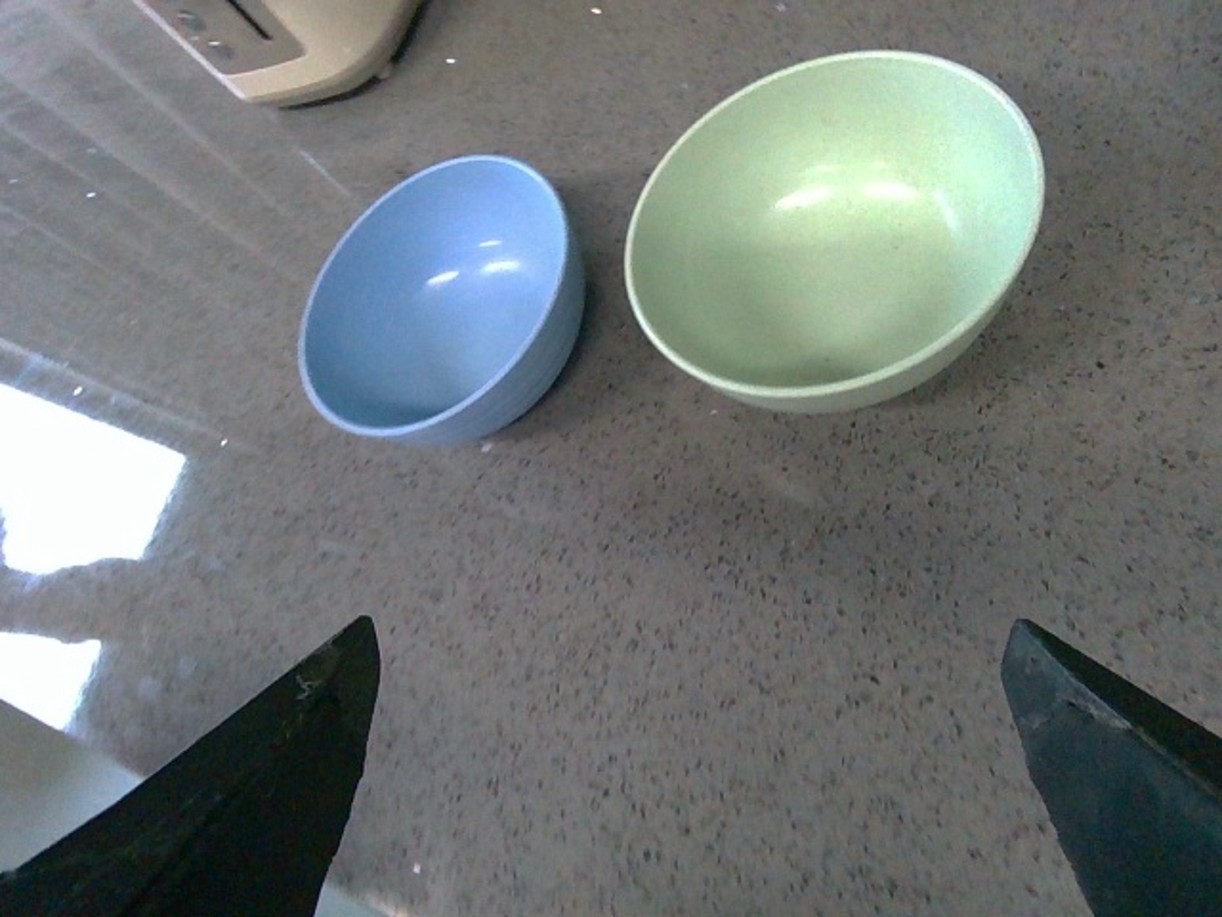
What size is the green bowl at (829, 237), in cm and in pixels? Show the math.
Physical span ≈ 12.2 cm
Edge pixels: (735, 395), (931, 56)
Span in pixels = sqrt((931 - 735)^2 + (395 - 56)^2) = 392 px
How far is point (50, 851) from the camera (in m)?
0.06
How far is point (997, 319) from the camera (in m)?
0.26
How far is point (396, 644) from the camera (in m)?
0.32
